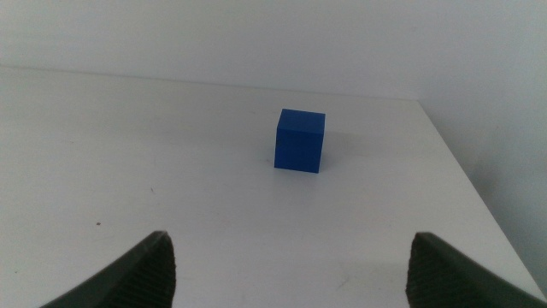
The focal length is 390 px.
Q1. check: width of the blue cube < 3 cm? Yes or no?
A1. No.

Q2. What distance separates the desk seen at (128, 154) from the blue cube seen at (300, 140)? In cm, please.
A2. 19.7

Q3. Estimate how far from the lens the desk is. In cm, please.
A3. 44.3

